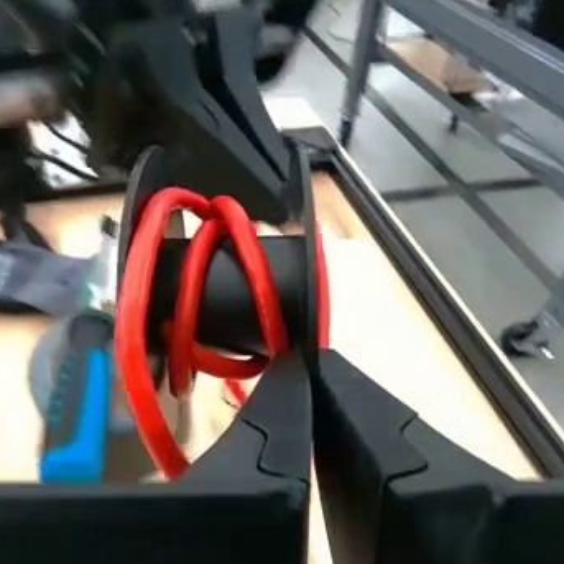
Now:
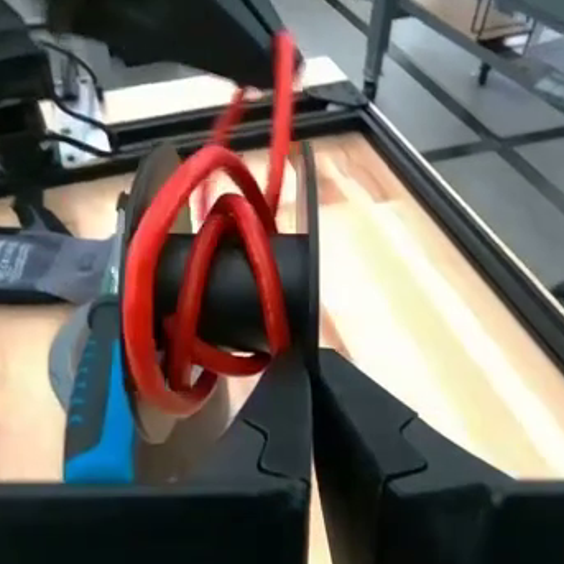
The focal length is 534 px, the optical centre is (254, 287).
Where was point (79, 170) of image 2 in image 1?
[64, 190]
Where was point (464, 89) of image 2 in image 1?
[436, 136]
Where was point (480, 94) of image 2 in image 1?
[450, 142]
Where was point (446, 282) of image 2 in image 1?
[396, 317]
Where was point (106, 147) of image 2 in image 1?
[89, 170]
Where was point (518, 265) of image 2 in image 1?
[461, 306]
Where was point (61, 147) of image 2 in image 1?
[47, 166]
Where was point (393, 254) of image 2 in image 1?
[351, 289]
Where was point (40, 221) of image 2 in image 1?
[23, 235]
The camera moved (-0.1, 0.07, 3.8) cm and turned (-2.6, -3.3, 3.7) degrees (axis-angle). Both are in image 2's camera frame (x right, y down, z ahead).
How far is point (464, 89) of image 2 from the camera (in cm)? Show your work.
Match in image 1: (436, 136)
Lens distortion: small
With the camera's turn undone = (436, 136) rotated by (2.6, 3.3, -3.7) degrees = (463, 93)
Parallax in y = 93 - 89 = 4 px, too small to triangulate
Estimated depth ≈ 225.5 cm
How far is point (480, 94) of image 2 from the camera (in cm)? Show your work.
Match in image 1: (450, 142)
Lens distortion: small
With the camera's turn undone = (450, 142) rotated by (2.6, 3.3, -3.7) degrees = (478, 98)
Parallax in y = 98 - 94 = 4 px, too small to triangulate
Estimated depth ≈ 222.0 cm
